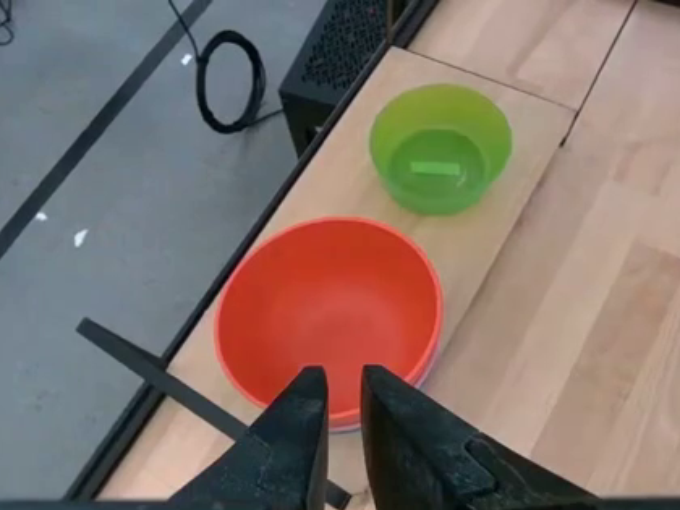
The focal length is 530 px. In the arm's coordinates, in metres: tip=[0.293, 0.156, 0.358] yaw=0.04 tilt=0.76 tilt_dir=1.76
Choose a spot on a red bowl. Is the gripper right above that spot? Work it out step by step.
Red bowl: pixel (331, 316)
Where the gripper would land: (378, 488)
Offset right in the picture ≈ -0.026 m
Offset up in the picture ≈ 0.116 m
Picture right, in the arm's axes = (cos(yaw), sin(yaw)) = (cos(0.04), sin(0.04)) = (0.999, 0.040)
Picture up, in the arm's axes = (-sin(yaw), cos(yaw)) = (-0.040, 0.999)
Move = offset right × picture right + offset up × picture up = -0.026 × (0.999, 0.040) + 0.116 × (-0.040, 0.999) = (-0.031, 0.115) m
Target = tip + move = (0.293, 0.156) + (-0.031, 0.115) = (0.262, 0.271) m
Distance to move = √((-0.031)² + 0.115²) = 0.119 m
Lined up (within 0.02 m)? 0.119 ≥ 0.02, so no
